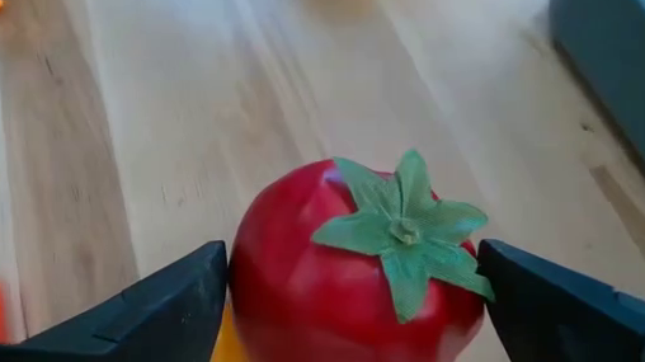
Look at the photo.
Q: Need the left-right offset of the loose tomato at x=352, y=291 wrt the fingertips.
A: Left by 0.4 cm.
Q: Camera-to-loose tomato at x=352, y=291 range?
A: ~8.7 cm.
